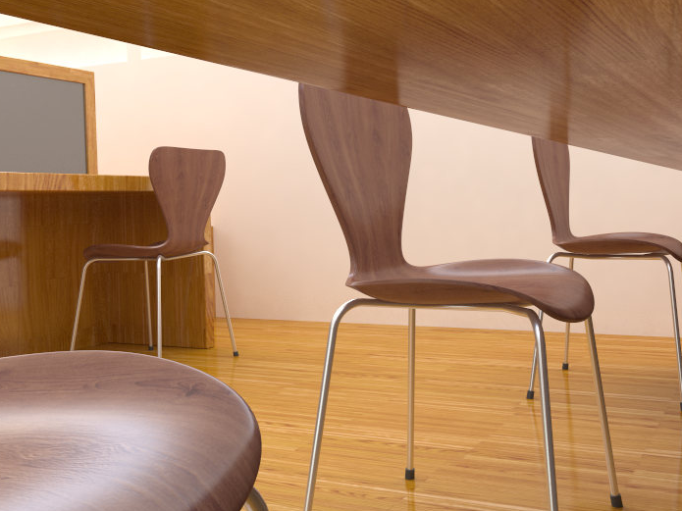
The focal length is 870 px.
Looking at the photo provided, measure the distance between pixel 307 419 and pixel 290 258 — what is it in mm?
1786

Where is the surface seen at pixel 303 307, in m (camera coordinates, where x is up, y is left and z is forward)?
(-0.22, 0.16, 3.77)

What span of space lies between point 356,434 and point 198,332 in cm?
131

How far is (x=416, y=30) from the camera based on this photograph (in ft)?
0.99

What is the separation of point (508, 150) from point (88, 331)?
1710 mm

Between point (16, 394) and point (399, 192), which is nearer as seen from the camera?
point (16, 394)

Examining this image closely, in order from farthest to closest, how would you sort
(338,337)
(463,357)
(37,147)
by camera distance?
(338,337)
(37,147)
(463,357)

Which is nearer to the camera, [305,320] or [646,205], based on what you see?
[646,205]

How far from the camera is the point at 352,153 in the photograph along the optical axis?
1.34 metres

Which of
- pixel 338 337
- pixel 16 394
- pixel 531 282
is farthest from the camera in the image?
pixel 338 337

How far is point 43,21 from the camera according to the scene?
27cm

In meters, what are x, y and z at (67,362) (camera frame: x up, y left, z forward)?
(-0.07, 0.19, 0.61)

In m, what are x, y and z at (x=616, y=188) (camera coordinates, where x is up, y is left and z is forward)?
(0.24, -0.99, 3.16)

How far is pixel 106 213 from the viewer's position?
324 centimetres

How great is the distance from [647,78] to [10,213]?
8.86ft

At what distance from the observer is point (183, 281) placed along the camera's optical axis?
3098 millimetres

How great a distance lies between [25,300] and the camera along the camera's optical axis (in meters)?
2.90

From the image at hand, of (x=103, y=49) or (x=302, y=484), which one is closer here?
(x=302, y=484)

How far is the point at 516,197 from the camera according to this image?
3.32 metres

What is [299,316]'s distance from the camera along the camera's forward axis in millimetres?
3778

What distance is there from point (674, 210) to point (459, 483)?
1.88m

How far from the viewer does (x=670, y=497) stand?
57.4 inches

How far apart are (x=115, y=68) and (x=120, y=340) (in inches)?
60.5
